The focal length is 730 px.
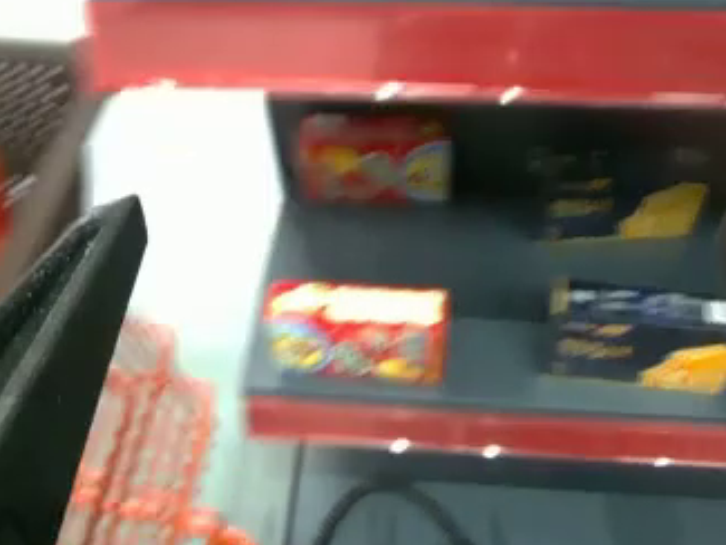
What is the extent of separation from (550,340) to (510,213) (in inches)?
6.67

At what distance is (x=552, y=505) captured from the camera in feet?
3.084

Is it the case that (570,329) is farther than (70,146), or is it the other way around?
(570,329)

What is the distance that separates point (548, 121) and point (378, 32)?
389 mm

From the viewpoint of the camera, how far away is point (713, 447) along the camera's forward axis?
2.109 ft

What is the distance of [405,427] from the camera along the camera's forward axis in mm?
647

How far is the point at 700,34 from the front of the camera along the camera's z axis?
0.298m

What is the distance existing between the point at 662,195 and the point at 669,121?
6.7 centimetres

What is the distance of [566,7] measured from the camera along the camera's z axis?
0.975 feet

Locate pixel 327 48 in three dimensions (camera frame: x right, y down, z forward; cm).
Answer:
(-1.4, -9.5, 31.2)

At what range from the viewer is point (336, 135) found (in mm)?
677

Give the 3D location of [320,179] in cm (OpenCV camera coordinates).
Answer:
(-3.8, -9.1, 72.4)

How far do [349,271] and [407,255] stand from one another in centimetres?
5.8

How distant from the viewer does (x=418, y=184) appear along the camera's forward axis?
2.358ft

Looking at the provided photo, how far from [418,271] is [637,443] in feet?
0.810

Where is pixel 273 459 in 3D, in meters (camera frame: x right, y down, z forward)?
(-0.117, 0.253, 1.012)

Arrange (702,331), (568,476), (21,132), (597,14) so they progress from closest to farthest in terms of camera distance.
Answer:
1. (597,14)
2. (21,132)
3. (702,331)
4. (568,476)

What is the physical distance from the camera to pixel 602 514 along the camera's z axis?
932mm

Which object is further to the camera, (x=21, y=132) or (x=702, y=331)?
(x=702, y=331)

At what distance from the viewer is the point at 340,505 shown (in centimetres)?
93.8

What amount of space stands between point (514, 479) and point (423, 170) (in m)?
0.471

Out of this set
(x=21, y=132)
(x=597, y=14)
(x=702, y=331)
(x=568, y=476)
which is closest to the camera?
(x=597, y=14)
